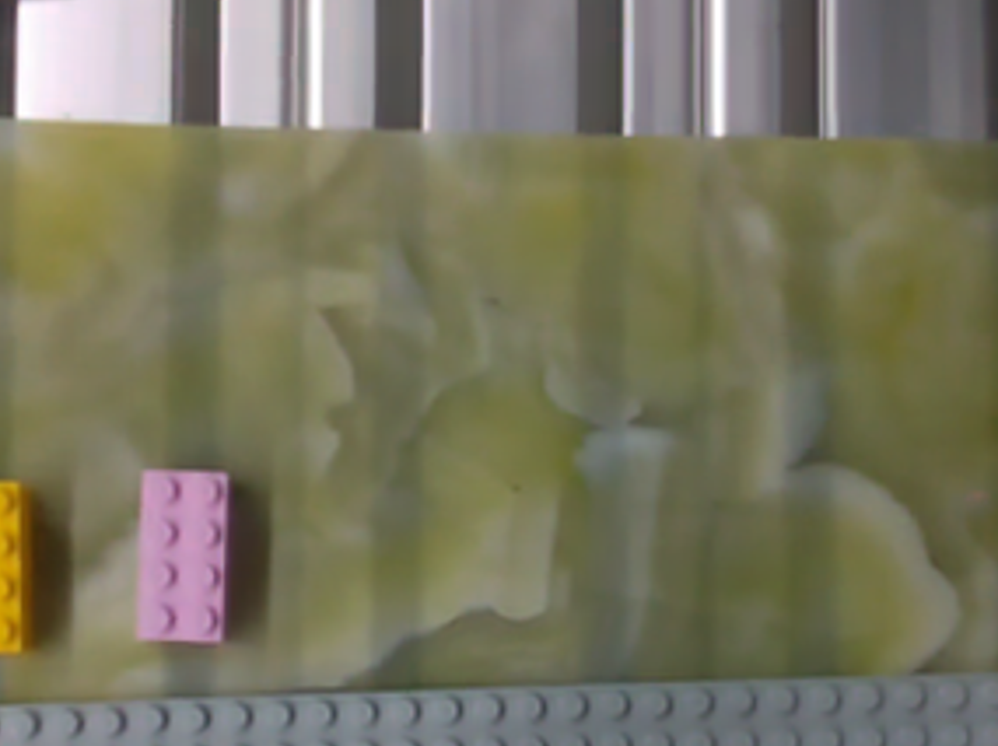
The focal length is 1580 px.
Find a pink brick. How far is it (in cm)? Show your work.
Pixel: (187, 499)
Endpoints: (182, 474), (182, 642)
Apparent size = 642 - 474 = 168 px
Actual size ≈ 3.1 cm
Distance = focal length · actual size / apparent size = 1580 · 3.1 / 168 = 29.2 cm
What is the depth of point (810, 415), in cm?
30.4
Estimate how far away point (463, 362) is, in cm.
30.4
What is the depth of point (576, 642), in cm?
30.0
